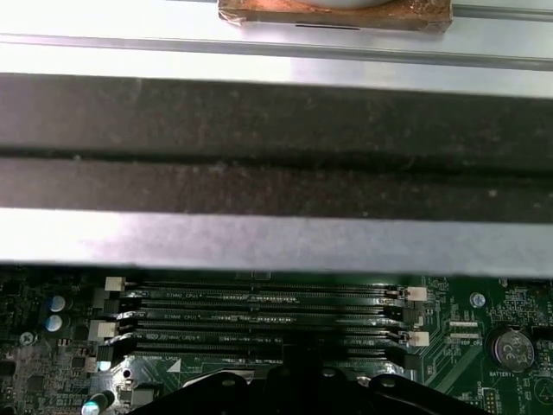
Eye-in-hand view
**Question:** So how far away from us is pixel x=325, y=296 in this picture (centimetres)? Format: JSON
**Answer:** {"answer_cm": 17.5}

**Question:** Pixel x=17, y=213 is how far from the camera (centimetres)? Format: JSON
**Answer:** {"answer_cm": 3.2}

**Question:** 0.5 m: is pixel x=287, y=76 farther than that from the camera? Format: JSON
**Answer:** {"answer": false}

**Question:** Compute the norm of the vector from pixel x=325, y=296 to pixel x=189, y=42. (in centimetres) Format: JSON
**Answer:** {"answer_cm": 18.3}

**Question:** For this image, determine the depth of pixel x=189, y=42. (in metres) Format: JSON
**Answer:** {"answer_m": 0.226}

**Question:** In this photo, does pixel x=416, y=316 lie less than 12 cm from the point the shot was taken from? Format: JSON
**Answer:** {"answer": false}

